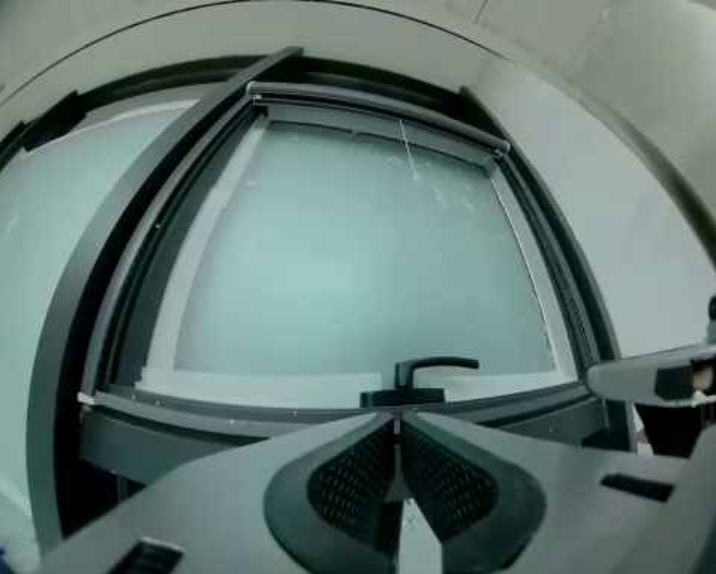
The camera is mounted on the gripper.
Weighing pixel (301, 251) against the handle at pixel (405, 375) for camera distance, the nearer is the handle at pixel (405, 375).
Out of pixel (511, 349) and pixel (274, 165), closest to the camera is pixel (511, 349).
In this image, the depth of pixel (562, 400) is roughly 0.244 m.
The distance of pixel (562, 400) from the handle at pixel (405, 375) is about 0.270 m.
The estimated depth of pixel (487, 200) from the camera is 0.592 m.
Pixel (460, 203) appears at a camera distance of 0.555 m.
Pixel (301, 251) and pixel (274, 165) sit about 0.267 m from each other.
